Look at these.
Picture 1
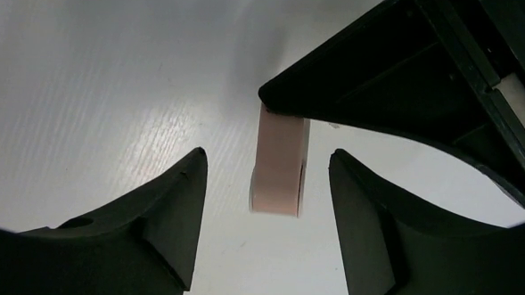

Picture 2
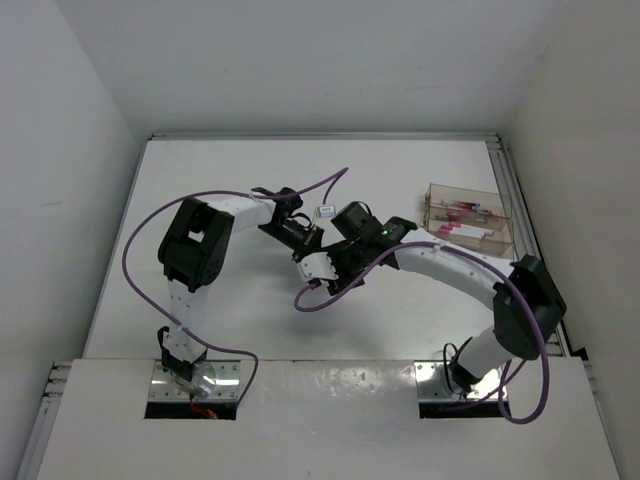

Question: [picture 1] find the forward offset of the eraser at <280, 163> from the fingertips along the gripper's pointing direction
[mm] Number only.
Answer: 7

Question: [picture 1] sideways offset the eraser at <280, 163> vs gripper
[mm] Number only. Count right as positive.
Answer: +5

